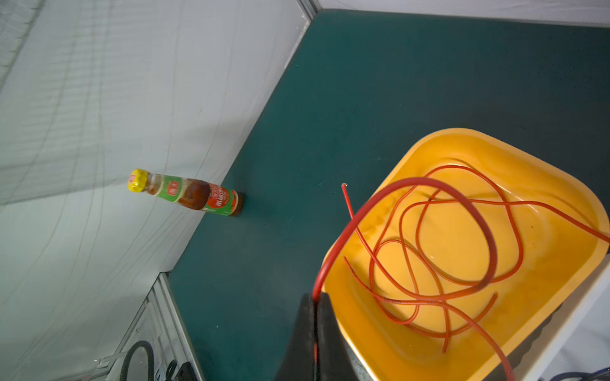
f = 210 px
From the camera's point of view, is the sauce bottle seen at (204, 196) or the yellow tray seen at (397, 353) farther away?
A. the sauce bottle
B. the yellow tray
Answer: A
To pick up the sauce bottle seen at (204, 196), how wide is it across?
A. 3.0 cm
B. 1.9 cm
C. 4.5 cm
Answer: C
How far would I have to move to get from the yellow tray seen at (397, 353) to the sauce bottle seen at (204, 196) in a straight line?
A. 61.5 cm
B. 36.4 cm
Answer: B
